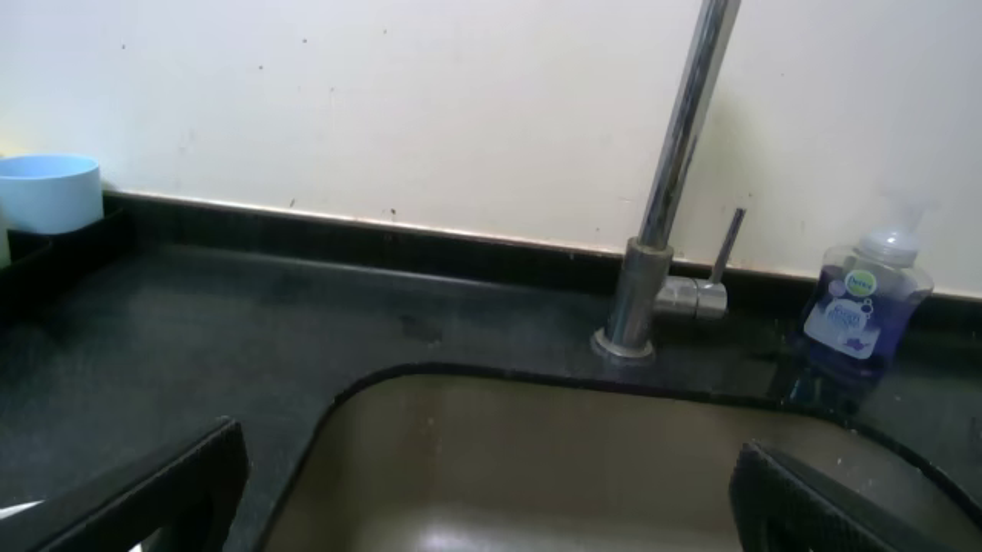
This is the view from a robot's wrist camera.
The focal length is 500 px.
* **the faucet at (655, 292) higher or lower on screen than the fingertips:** higher
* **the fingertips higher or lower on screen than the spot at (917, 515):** higher
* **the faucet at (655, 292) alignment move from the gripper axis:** right by 5.0 inches, down by 4.9 inches
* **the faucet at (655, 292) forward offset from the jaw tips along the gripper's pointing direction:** 11.0 inches
